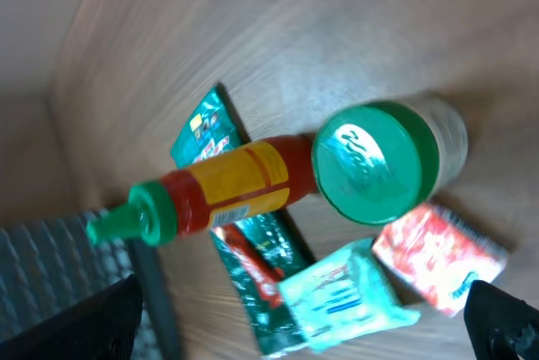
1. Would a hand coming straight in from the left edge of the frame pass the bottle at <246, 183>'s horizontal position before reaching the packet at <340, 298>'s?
yes
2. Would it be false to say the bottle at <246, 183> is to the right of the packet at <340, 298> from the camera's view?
yes
